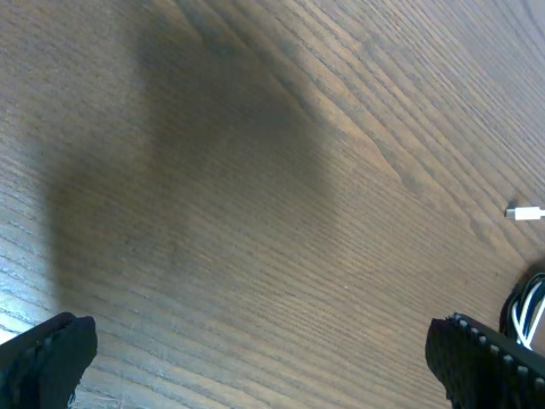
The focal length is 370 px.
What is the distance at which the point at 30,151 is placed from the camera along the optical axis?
16.0cm

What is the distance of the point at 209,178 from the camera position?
197 mm

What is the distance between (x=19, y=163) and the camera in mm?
158

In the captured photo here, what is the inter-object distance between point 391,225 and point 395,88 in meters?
0.097

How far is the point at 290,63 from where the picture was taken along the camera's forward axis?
223mm

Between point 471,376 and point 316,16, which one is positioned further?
point 316,16

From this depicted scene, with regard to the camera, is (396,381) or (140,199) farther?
(396,381)

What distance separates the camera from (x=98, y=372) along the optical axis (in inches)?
6.65

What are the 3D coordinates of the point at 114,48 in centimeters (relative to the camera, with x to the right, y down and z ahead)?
(-7.7, -7.6, 17.7)

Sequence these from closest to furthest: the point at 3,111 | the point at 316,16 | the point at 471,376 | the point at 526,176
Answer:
the point at 471,376 < the point at 3,111 < the point at 316,16 < the point at 526,176

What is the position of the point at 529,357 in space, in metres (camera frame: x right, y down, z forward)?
(0.050, 0.030, 0.072)

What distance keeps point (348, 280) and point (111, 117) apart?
16.6cm

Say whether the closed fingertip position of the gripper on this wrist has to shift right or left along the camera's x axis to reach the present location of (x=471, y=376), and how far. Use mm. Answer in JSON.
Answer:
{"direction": "right", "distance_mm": 49}

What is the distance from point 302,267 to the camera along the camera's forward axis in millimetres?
221

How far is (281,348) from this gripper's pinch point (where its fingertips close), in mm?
127

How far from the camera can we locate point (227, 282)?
199 mm

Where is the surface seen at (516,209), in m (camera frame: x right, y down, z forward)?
(0.199, 0.004, 0.304)

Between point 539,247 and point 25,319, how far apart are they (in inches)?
15.33

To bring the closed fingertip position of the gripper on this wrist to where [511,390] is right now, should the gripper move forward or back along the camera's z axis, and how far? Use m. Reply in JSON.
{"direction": "back", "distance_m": 0.023}

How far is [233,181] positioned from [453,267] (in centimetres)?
18.6

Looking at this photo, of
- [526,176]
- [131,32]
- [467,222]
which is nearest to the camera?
[131,32]

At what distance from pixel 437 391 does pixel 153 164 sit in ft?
0.830

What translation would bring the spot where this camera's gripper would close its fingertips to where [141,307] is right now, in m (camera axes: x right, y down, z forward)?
(-0.061, 0.016, 0.084)

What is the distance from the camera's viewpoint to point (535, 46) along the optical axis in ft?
1.115

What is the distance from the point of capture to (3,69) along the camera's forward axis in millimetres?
157

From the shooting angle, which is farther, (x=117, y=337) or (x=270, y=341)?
(x=270, y=341)

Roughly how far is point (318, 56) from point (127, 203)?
0.147 metres
